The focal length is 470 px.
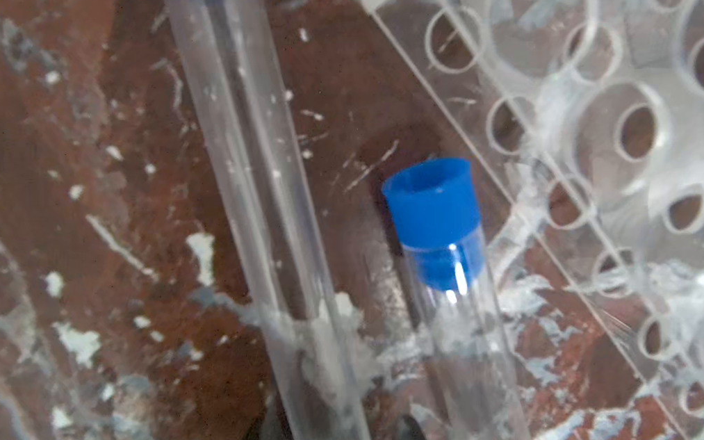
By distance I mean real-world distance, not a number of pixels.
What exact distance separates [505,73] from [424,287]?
0.139ft

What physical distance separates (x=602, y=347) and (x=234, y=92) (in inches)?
3.79

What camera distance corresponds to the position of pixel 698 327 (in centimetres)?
11.4

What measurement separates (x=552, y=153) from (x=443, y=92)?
2.6cm

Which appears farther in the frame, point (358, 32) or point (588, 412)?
point (588, 412)

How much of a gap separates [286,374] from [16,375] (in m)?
0.051

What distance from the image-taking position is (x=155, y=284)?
9.0 cm

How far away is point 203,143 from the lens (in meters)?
0.085

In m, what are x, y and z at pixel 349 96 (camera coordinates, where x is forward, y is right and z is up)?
(0.087, -0.001, 0.022)

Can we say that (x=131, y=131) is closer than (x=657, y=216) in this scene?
Yes

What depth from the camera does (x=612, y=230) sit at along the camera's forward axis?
0.340ft

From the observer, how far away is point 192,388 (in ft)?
0.316

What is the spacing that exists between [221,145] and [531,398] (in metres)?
0.086

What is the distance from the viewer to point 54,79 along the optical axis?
77 millimetres

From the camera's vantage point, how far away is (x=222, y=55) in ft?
0.253

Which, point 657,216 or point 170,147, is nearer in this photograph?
point 170,147

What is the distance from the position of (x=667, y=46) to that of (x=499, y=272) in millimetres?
55

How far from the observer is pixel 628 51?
9.4cm

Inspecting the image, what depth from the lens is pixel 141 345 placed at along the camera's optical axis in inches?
3.63

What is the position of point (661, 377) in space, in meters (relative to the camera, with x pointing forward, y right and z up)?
(0.116, 0.072, -0.034)

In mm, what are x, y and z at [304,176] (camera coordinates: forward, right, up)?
(89, -9, 8)
